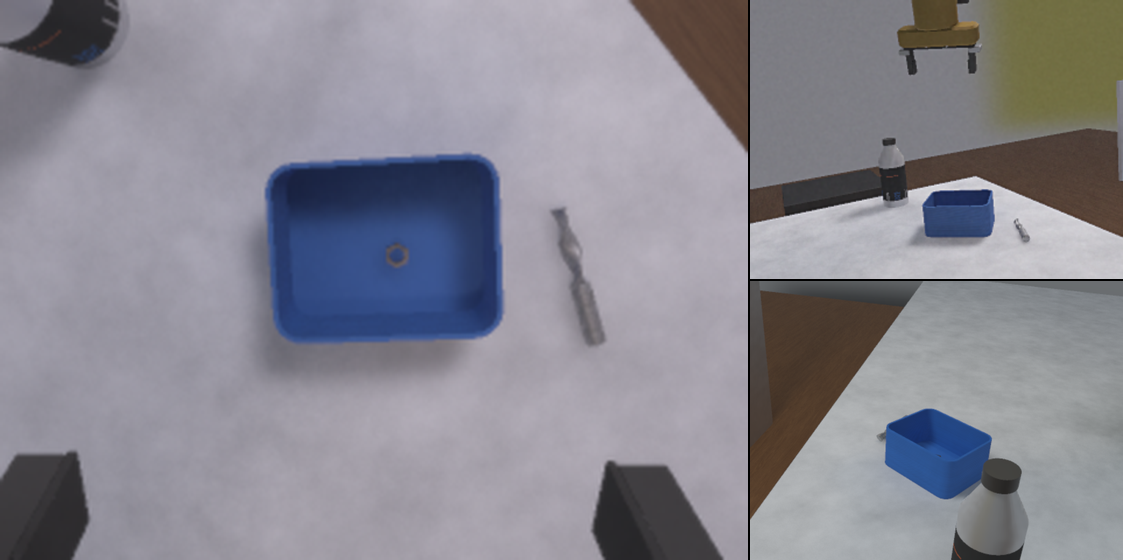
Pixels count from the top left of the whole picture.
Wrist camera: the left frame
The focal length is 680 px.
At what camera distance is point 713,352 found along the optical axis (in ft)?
1.358

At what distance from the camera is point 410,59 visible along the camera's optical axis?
0.388 meters

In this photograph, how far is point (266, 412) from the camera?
42.9cm

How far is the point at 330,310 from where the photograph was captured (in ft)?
1.356

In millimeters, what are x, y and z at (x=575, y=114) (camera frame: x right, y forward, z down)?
(116, 392, -97)

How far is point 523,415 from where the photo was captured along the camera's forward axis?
424 mm

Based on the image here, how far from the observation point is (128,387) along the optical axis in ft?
1.408

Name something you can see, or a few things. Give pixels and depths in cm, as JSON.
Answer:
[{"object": "bin", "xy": [359, 236], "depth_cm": 40.5}]

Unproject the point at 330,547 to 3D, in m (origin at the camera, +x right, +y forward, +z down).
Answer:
(-0.029, 0.444, 0.168)

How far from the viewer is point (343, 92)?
0.393 meters

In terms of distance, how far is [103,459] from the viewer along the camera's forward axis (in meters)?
0.438
